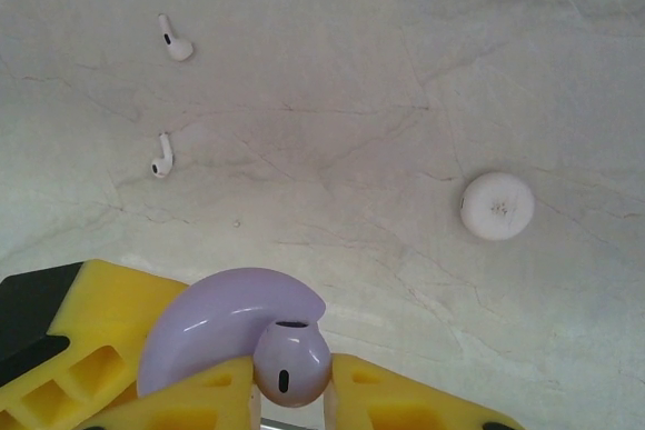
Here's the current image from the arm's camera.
Q1. With depth held fixed, what translation aligns the gripper with the tiny white earbud seen at (179, 47)? (in millimeters) Use signs: + is left and up.
A1. 73, 44

Q2. How far is the small white round disc seen at (497, 201) beyond where the jaws currently end, along the gripper axis? (in millimeters)
A2. 207

Q3. Euclidean distance, fingertips → the stubby pale purple earbud seen at (293, 355)? (in millimeters)
A3. 12

Q4. How far forward until the jaws are level with the tiny white earbud seen at (179, 47)? (in millimeters)
A4. 246

Q5. Lateral shift needed to align the end effector with the small white round disc seen at (497, 201)? (in millimeters) Count left as positive.
A5. -145

